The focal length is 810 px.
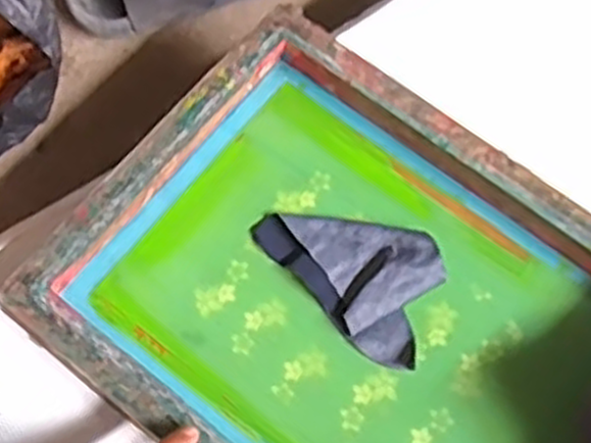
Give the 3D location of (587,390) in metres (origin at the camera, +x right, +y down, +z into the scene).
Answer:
(0.223, 0.130, 0.665)

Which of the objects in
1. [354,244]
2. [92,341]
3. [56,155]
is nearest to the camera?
[92,341]

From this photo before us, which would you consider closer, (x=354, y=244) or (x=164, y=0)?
(x=354, y=244)

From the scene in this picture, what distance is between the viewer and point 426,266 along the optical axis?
66.7cm

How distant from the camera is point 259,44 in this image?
0.71 metres

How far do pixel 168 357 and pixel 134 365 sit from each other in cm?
4.4

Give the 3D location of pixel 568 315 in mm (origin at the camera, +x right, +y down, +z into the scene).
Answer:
(218, 75, 691)

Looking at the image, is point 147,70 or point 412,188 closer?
point 412,188

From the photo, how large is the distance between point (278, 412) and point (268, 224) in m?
0.15

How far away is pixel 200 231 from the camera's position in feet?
2.24

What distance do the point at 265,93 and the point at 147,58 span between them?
155 millimetres

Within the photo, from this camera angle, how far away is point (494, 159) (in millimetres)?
704

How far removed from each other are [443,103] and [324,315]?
24.4cm

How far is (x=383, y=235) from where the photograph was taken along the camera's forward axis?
685 millimetres

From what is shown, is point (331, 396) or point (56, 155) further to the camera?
point (56, 155)

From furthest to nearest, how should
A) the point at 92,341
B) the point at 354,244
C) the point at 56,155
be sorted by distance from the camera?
1. the point at 56,155
2. the point at 354,244
3. the point at 92,341

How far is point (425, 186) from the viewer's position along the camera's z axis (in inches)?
28.17

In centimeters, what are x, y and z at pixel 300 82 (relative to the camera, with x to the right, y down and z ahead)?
(0.4, -12.8, 74.6)

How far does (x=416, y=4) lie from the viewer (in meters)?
0.79

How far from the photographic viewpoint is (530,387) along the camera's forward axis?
665 mm

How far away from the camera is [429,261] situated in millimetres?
669

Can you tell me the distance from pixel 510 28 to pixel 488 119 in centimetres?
9.9
